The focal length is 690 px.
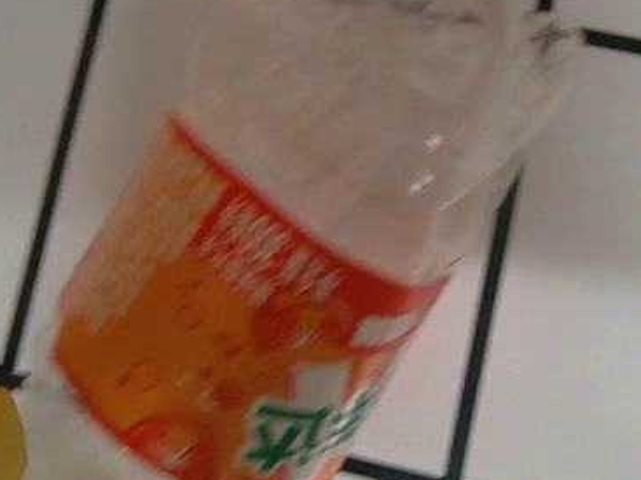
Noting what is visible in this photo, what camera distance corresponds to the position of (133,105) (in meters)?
0.155

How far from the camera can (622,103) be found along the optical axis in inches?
5.63

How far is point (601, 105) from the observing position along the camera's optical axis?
0.144 m

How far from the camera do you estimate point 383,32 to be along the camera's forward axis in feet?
0.489

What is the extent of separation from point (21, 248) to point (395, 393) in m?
0.089

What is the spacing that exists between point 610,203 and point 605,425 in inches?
1.80

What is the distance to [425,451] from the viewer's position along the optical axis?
0.147m

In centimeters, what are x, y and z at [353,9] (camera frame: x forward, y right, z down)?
(15.0, 0.7, -5.1)

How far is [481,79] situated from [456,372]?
0.063 meters

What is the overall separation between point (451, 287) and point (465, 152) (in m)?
0.029

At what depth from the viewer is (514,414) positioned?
0.476ft

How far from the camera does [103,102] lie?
0.513ft

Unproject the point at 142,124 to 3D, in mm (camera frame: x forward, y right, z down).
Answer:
(155, -40, -26)

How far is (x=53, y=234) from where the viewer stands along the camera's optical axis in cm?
15.7

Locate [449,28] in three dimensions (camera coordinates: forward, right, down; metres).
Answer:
(0.147, 0.028, -0.046)

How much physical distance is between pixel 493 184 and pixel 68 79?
98 millimetres

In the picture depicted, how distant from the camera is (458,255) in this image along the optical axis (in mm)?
146

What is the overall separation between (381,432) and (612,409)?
48 millimetres
